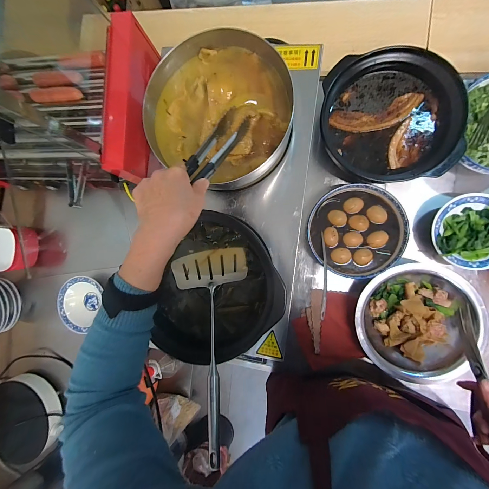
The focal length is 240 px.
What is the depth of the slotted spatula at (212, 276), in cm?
44.5
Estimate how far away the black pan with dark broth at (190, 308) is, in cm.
48.8
